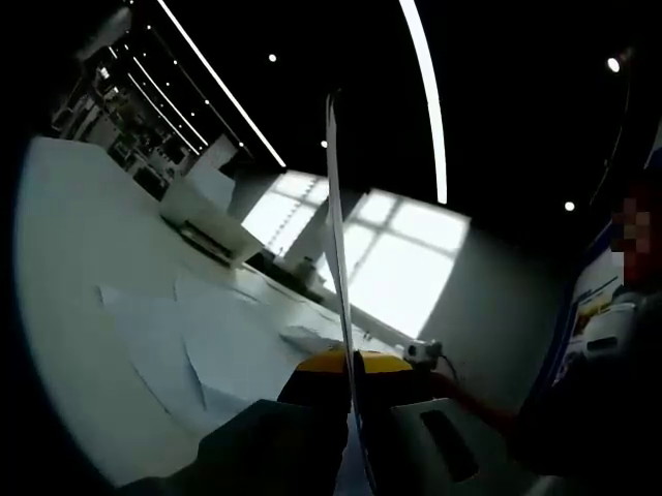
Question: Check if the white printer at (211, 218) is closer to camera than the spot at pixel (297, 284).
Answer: yes

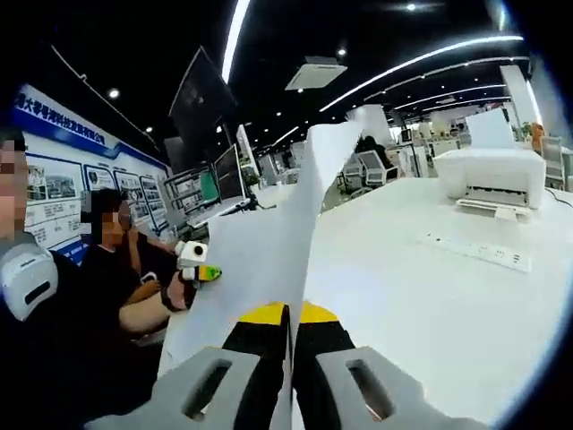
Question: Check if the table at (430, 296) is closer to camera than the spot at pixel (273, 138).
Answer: yes

